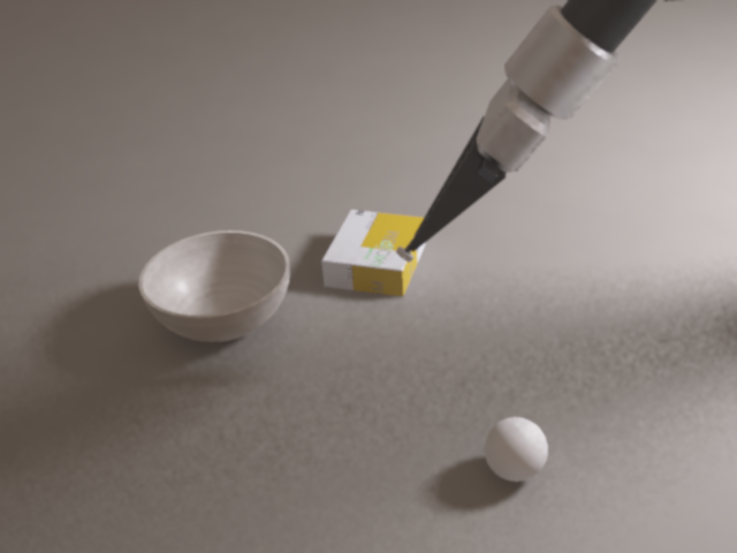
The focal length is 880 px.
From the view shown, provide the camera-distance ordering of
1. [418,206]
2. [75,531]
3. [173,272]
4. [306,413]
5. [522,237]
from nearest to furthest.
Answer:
[75,531]
[306,413]
[173,272]
[522,237]
[418,206]

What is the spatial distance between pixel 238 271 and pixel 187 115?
1.275 feet

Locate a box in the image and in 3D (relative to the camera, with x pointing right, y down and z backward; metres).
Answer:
[372, 254], at (0.004, -0.020, -0.785)

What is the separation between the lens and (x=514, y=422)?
1.936 feet

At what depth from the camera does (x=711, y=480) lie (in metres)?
0.593

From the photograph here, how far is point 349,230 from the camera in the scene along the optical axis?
32.20 inches

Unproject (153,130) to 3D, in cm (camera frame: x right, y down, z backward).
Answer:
(-26.2, -17.8, -108.0)

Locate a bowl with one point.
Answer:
[215, 285]

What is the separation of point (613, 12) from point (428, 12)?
0.876 m

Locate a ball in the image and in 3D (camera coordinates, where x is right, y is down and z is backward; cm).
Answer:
(516, 449), at (9.7, 11.4, -57.7)

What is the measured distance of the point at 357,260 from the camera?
77.7 centimetres

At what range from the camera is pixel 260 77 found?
119.8cm

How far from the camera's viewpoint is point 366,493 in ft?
1.974

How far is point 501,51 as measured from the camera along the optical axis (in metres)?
1.232

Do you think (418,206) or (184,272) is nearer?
(184,272)

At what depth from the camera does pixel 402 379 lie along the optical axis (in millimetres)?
693

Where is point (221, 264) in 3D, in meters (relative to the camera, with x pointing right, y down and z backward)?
(-0.132, -0.011, -0.796)

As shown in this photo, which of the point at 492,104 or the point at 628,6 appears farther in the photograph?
the point at 492,104

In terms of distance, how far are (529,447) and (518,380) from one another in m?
0.111

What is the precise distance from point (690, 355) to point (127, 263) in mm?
516
